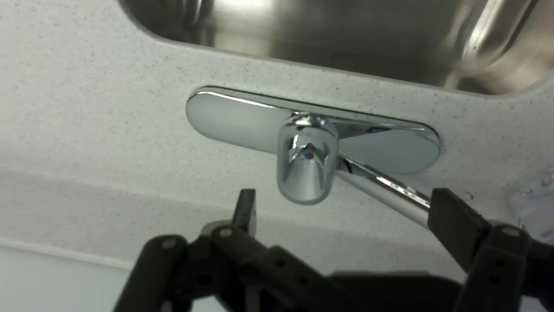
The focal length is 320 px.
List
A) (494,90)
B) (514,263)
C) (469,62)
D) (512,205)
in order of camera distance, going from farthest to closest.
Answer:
(469,62) → (512,205) → (494,90) → (514,263)

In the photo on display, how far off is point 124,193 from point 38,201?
0.096 metres

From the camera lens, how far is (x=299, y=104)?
31.0 centimetres

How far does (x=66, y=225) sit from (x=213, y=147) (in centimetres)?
18.8

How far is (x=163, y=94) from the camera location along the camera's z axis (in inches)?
12.92

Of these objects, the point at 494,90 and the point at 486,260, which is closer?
the point at 486,260

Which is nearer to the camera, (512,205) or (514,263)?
(514,263)

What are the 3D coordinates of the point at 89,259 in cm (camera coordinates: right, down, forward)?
(-19.6, 10.8, 34.1)

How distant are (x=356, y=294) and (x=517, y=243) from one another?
0.062 metres

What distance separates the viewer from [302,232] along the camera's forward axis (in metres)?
0.400

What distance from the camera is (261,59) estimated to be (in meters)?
0.295

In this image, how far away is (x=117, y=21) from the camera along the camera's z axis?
0.290 meters

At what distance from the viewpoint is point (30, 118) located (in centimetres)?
37.2

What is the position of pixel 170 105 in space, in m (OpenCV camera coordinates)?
(-0.109, -0.052, 0.335)

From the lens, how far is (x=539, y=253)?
11.0cm

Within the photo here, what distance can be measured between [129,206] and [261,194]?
16.2 cm

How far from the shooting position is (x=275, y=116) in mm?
312
